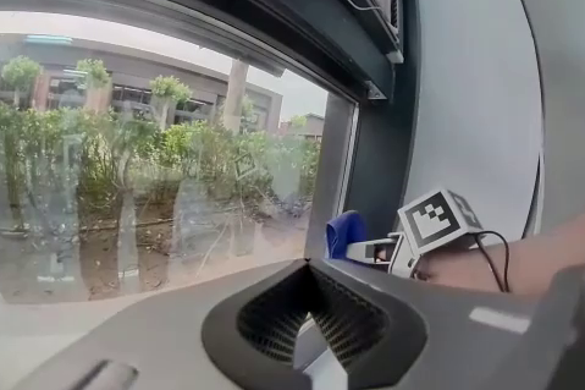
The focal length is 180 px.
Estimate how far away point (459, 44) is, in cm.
27.5
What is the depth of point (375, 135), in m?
0.369
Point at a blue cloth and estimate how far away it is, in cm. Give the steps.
Location: (343, 230)
Edge pixels: (346, 212), (346, 252)
Span in pixels = 252 − 212 = 40 px
Real span ≈ 6.8 cm
Distance = focal length × real span / span in pixels = 180 × 6.8 / 40 = 30.6 cm
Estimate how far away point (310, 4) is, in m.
0.144
